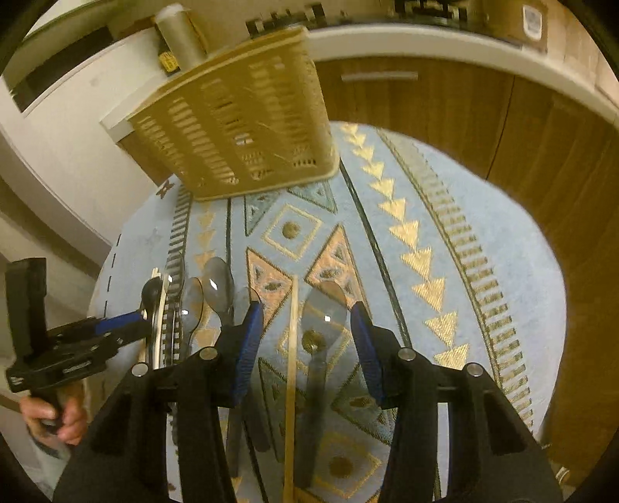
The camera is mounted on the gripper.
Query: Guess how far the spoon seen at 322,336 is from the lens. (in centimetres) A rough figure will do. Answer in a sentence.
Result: In camera coordinates, the spoon seen at 322,336 has a depth of 17 centimetres.
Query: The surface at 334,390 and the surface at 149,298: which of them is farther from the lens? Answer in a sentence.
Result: Of the surface at 334,390 and the surface at 149,298, the one with the larger depth is the surface at 149,298.
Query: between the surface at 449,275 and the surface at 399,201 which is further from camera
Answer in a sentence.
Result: From the camera's viewpoint, the farther of the surface at 449,275 and the surface at 399,201 is the surface at 399,201.
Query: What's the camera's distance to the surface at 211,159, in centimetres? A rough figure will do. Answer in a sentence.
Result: The estimated depth of the surface at 211,159 from the camera is 21 centimetres.
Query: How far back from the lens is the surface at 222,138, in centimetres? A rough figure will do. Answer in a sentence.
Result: The z-distance from the camera to the surface at 222,138 is 19 centimetres.
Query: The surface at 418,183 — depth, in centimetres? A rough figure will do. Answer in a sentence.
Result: Seen from the camera, the surface at 418,183 lies at a depth of 21 centimetres.
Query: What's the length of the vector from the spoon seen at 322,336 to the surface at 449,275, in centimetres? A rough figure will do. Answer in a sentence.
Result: The real-world distance between the spoon seen at 322,336 and the surface at 449,275 is approximately 11 centimetres.
